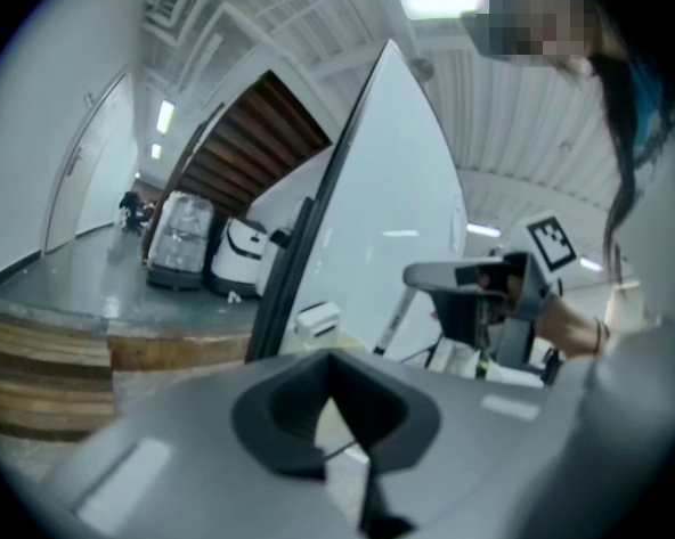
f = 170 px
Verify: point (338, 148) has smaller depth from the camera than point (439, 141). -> yes
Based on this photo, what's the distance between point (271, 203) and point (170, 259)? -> about 168 centimetres
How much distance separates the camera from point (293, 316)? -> about 22 centimetres
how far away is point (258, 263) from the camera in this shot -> about 232 centimetres
